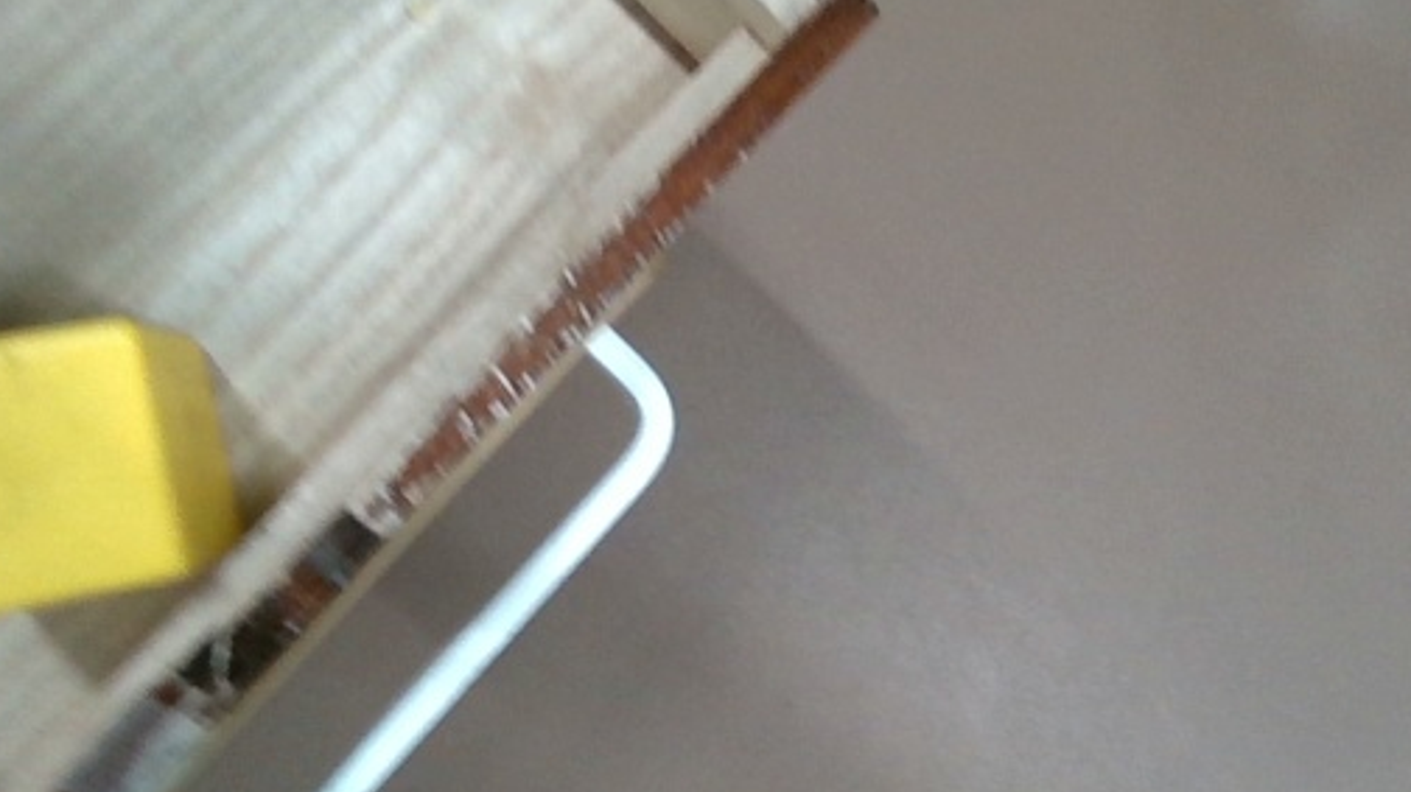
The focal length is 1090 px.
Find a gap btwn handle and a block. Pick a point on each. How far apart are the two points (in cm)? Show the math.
Gap btwn handle: pixel (429, 608), depth ≈ 37.5 cm
Block: pixel (46, 468), depth ≈ 19.6 cm
Gap across the image ≈ 5.2 cm
Depth gap = 37.5 - 19.6 = 17.9 cm
Straight-line distance = √(gap across the image² + depth gap²) = √(5.2² + 17.9²) = 18.6 cm
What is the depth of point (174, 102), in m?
0.245
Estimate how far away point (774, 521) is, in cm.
40.3
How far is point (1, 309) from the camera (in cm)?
23.8
